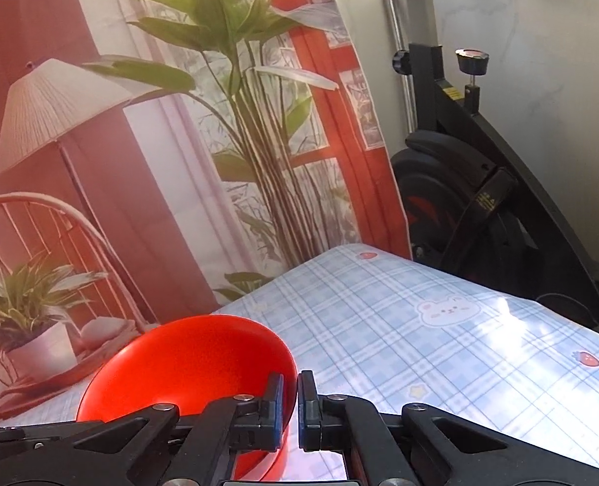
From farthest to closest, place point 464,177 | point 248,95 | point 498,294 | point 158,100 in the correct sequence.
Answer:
point 464,177
point 248,95
point 158,100
point 498,294

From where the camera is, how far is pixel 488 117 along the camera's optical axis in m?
0.829

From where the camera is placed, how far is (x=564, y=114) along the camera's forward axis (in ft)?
2.018

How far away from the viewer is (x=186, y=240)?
23.26 inches

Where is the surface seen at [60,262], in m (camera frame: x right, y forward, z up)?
(-0.385, 0.510, -0.020)

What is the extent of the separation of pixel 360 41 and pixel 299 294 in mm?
801

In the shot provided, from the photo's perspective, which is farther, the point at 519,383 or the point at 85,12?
the point at 85,12

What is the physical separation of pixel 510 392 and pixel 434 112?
0.551m

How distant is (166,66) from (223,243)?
308 mm

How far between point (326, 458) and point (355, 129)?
1.749 feet

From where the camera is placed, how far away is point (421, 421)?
7.8 centimetres

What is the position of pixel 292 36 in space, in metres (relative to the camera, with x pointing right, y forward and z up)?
(-0.009, 0.544, 0.345)

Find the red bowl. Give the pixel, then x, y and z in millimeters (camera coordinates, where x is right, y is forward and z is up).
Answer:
[189, 368], at (-62, 192, -70)

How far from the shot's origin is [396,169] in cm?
82.0

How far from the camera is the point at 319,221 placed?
654 millimetres

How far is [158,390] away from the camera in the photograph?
18.3cm

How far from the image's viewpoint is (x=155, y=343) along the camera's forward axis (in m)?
0.191

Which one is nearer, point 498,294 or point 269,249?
point 498,294
